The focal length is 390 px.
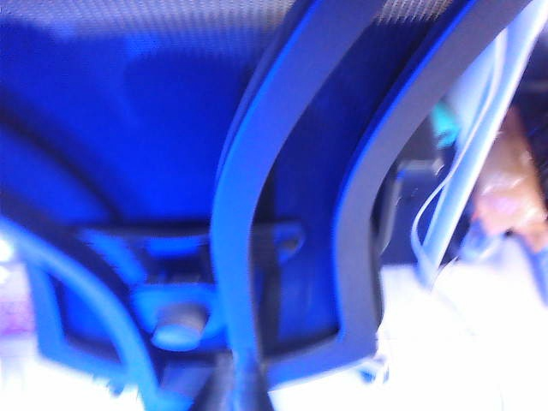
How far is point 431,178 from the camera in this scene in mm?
761

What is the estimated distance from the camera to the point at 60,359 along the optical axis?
514 mm

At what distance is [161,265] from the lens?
391 millimetres
